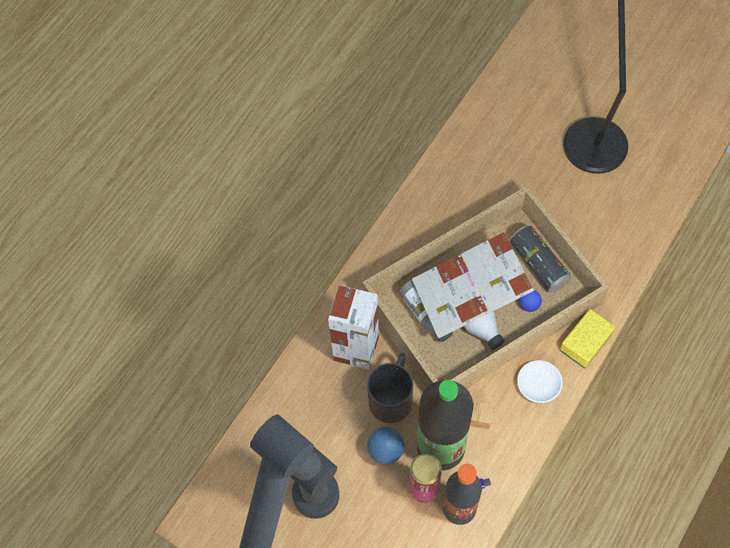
est. distance the mug at pixel [391, 391] to the ball at pixel [530, 301] ... 0.31 metres.
est. distance the sponge at pixel [587, 338] to the can at pixel [425, 478] ... 0.43 metres.
est. distance pixel [312, 61] to pixel [511, 394] ... 1.55 metres.
est. distance pixel [329, 272] to pixel [457, 335] ... 0.92 metres.
est. distance pixel [594, 286] to pixel [533, 380] ... 0.22 metres.
